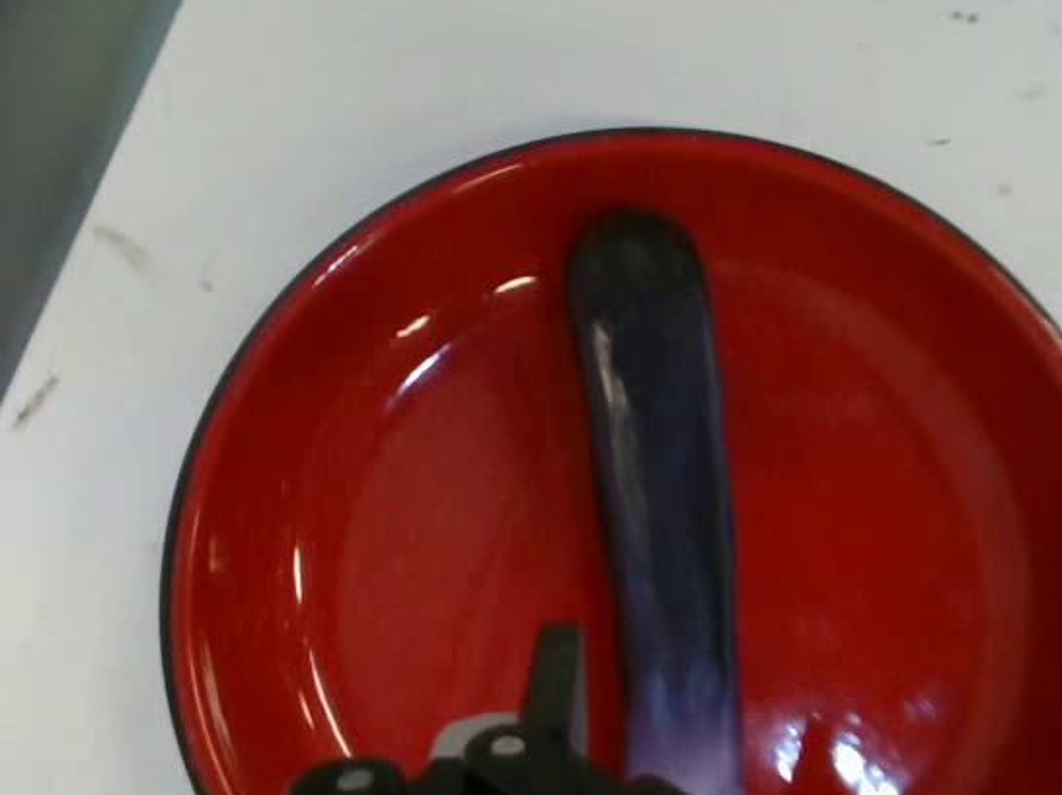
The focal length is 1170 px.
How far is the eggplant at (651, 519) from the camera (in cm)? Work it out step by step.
Physical size ≈ 3.3 cm
Edges: (602, 526), (731, 510)
Size in the image = √((731 − 602)² + (526 − 510)²) = 130 px
Distance from the camera = focal length × physical size ÷ size in the image = 1170 × 3.3 ÷ 130 = 29.7 cm
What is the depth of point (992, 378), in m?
0.320
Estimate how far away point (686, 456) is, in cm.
29.7
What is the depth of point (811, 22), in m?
0.386
